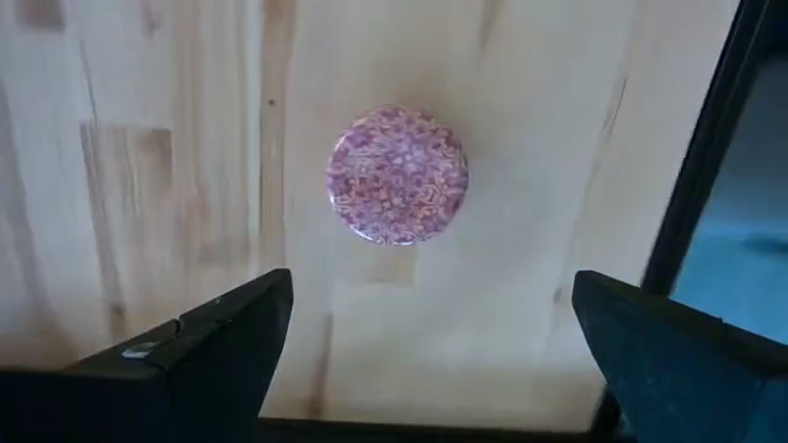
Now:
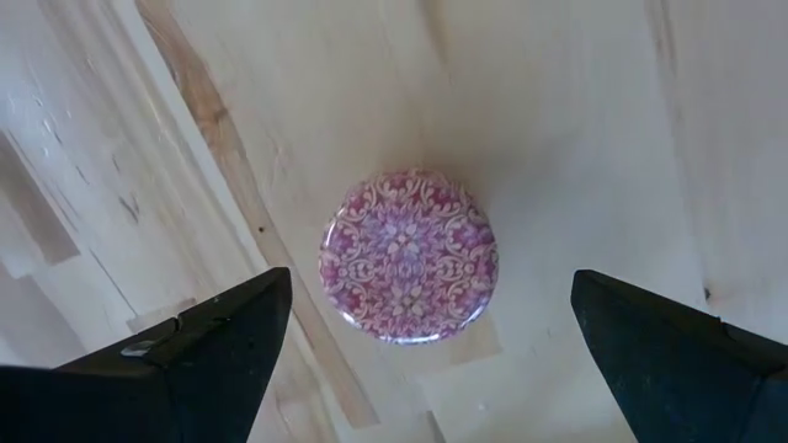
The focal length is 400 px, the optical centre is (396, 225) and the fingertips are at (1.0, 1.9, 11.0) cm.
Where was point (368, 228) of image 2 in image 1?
[390, 138]
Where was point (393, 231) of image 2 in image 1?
[405, 148]
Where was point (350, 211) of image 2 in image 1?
[382, 117]
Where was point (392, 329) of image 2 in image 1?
[364, 221]
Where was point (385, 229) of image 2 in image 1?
[400, 144]
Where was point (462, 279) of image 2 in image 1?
[433, 206]
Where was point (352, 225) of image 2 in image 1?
[378, 129]
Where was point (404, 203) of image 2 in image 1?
[424, 132]
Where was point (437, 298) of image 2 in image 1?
[409, 212]
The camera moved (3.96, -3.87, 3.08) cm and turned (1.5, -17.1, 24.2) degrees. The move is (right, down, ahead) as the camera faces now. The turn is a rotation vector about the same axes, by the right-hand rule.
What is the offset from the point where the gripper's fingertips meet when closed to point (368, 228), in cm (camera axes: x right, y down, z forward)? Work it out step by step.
Match in image 1: (390, 138)
Lens distortion: small
Corrected for the turn = (390, 138) rotated by (-1.5, 17.1, -24.2) degrees = (474, 131)
Shift in x = 474 - 368 = 106 px
Pixels from centre = 474 - 396 = 78 px
Depth = (focal length · move right - pixels from centre · move ahead) / shift = (400 · 3.96 - 78 · 3.08) / 106 = (1584 - 240.24) / 106 = 1343.76 / 106 = 12.7 cm
Right of the camera = (x - centre x) · depth / focal length = (368 - 396) · 12.7 / 400 = -0.9 cm
Down from the camera = (y - centre y) · depth / focal length = (228 - 225) · 12.7 / 400 = 0.1 cm
From the fingertips = (right, down, depth) - fingertips = (-0.9, 0.1, 12.7) - (1.0, 1.9, 11.0) = (-1.9, -1.8, 1.7) cm
Would closing now pinch that exact spot? no
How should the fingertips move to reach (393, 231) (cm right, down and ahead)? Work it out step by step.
Match in image 1: (405, 148)
Lens distortion: small
Corrected for the turn = (405, 148) rotated by (-1.5, 17.1, -24.2) degrees = (493, 133)
Shift in x = 493 - 393 = 100 px
Pixels from centre = 493 - 396 = 97 px
Depth = (focal length · move right - pixels from centre · move ahead) / shift = (400 · 3.96 - 97 · 3.08) / 100 = (1584 - 298.76) / 100 = 1285.24 / 100 = 12.9 cm
Right of the camera = (x - centre x) · depth / focal length = (393 - 396) · 12.9 / 400 = -0.1 cm
Down from the camera = (y - centre y) · depth / focal length = (231 - 225) · 12.9 / 400 = 0.2 cm
From the fingertips = (right, down, depth) - fingertips = (-0.1, 0.2, 12.9) - (1.0, 1.9, 11.0) = (-1.1, -1.7, 1.9) cm
Would closing now pinch that exact spot? no
